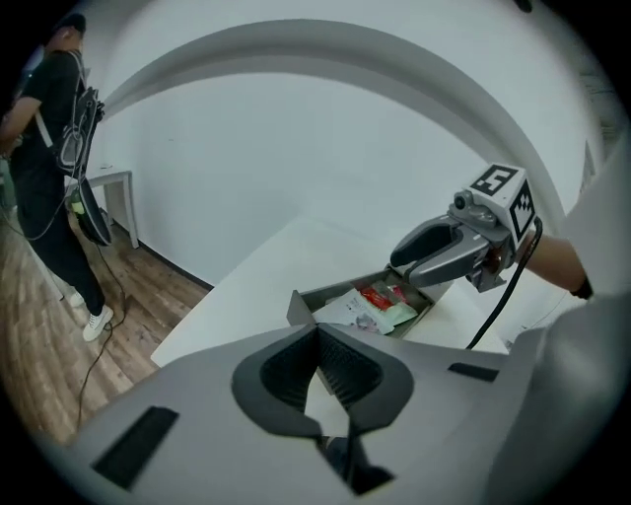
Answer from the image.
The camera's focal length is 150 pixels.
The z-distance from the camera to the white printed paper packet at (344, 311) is 21.6 cm.
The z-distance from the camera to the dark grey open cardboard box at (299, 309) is 15.9 cm.
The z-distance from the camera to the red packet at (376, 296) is 25.6 cm.
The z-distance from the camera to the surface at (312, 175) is 54.8 cm.
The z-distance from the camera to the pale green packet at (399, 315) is 22.3 cm.
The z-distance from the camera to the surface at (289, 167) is 54.6 cm.
